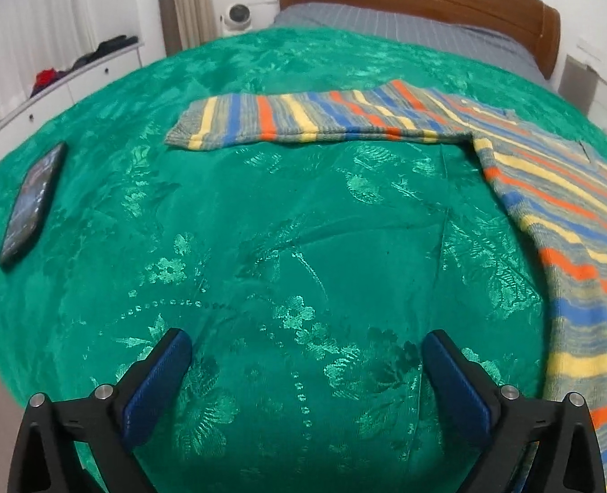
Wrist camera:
Point (532,193) is at a depth of 14 cm.
The depth of point (188,348) is 9 cm.
As the crow flies, point (421,388) to point (532,193) is 15 cm.
The 3D distance between point (188,348) and point (400,38) comes to 127 cm.
